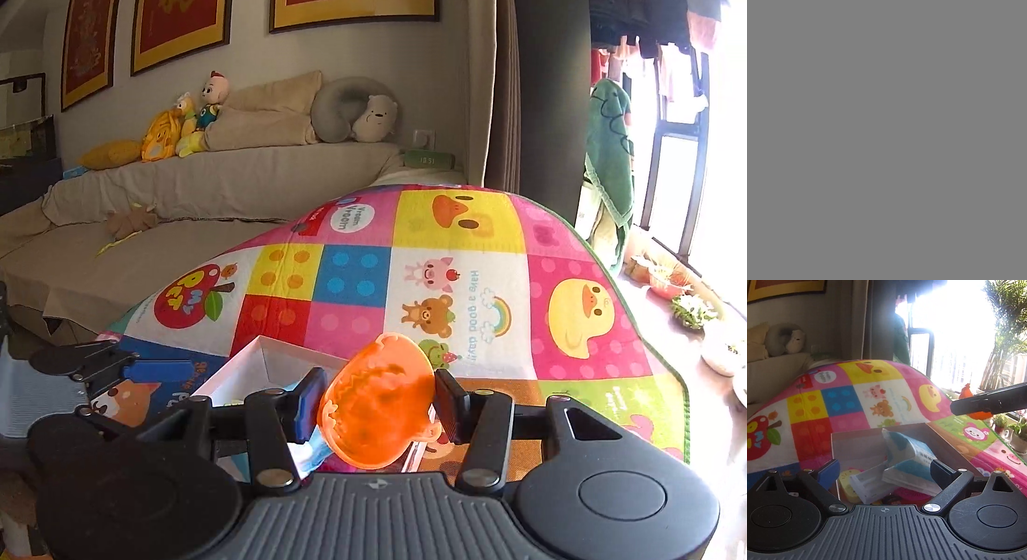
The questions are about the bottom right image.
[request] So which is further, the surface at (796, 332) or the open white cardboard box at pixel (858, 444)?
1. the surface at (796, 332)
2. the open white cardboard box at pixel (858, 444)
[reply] 1
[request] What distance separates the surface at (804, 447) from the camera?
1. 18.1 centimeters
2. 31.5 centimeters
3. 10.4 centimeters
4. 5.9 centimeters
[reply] 2
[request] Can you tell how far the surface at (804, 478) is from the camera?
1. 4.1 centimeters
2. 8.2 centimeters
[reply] 2
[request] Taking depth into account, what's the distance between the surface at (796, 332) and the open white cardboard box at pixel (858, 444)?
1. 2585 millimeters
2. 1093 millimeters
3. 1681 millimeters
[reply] 2
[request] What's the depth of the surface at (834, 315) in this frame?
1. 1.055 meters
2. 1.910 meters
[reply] 1
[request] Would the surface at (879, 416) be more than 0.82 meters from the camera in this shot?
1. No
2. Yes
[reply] 1
